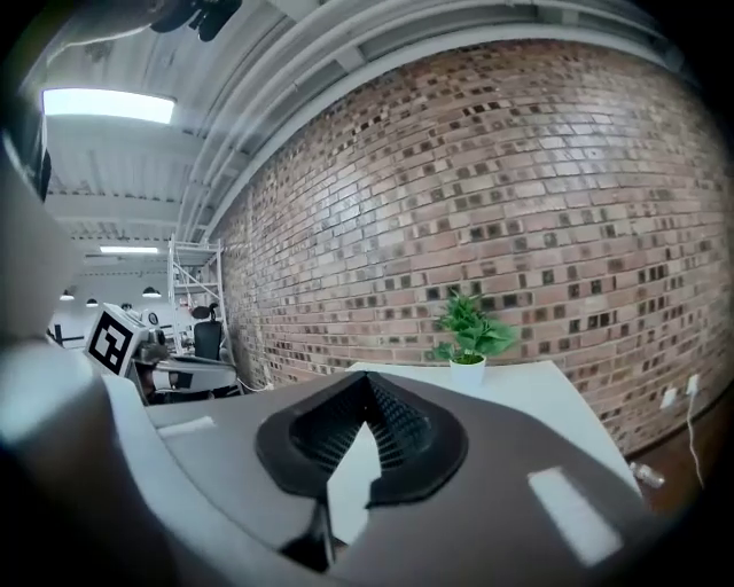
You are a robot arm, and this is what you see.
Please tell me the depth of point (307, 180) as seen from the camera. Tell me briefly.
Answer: Somewhere near 0.915 meters.
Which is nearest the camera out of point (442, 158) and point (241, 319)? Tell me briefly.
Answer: Point (442, 158), I think.
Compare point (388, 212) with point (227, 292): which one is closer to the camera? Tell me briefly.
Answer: Point (388, 212) is nearer.
